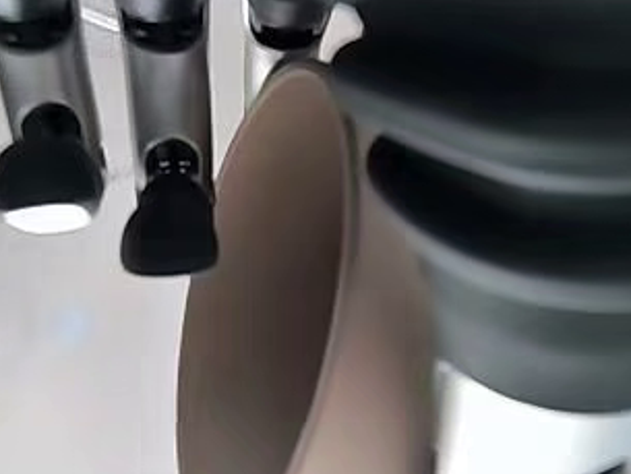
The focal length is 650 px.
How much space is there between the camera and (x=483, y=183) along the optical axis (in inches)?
2.52

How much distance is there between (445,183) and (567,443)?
3.8 cm

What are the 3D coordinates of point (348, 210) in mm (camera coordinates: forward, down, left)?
(98, -4, -5)

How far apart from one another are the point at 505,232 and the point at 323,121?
8.3cm

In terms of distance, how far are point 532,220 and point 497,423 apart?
32 millimetres

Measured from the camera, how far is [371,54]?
65 millimetres

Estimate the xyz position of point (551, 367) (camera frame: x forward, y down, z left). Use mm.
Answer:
(72, 15, -26)

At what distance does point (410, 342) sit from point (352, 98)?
44 mm

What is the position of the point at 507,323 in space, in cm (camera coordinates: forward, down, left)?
(7.0, 1.0, -2.1)

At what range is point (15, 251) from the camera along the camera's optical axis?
0.768 m

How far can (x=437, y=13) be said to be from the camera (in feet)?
0.188

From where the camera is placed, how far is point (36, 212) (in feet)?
0.393

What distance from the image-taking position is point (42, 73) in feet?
0.384

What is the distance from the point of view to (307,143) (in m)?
0.148

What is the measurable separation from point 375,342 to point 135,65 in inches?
2.93

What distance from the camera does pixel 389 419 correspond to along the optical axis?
0.321 ft

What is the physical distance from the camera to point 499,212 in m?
0.063
